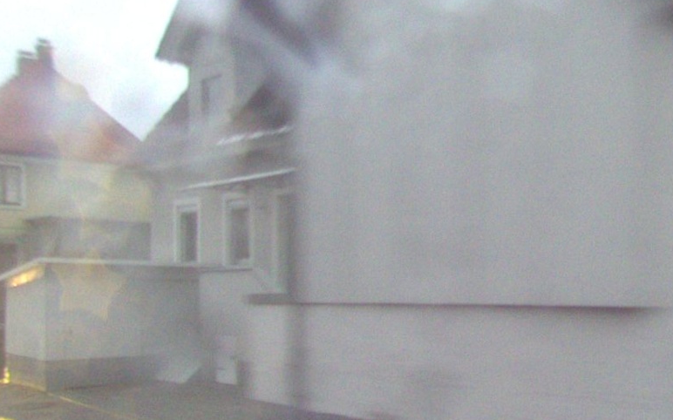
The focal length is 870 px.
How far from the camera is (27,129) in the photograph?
38180mm

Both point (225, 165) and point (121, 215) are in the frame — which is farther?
point (121, 215)

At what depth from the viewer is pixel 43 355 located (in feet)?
56.3

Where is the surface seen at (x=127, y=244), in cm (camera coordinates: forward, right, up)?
(3888, -860, -156)

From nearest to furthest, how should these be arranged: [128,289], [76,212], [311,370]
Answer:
[311,370]
[128,289]
[76,212]

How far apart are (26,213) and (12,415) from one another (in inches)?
899

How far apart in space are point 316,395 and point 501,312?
267 cm

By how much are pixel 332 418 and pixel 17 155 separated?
31.2 m

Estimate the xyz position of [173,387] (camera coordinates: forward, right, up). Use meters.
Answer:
(17.83, -3.19, -3.46)

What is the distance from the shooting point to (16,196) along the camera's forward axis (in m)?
36.9

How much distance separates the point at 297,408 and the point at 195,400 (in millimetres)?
8023

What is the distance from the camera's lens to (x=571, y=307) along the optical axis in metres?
5.89

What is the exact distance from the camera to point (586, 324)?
5836 mm

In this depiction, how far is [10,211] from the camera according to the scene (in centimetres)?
3663

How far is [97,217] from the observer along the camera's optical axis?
38342 mm

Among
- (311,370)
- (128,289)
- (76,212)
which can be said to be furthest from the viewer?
(76,212)

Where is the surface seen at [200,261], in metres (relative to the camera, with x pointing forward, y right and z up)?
(19.83, -2.88, -1.15)

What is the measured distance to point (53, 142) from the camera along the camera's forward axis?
38244 mm

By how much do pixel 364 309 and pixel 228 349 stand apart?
909 centimetres

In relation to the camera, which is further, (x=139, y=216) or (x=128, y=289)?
(x=139, y=216)

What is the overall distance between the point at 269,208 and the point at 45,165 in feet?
71.1

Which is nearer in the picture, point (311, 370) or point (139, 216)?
point (311, 370)

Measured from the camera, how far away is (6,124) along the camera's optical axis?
37.8 m
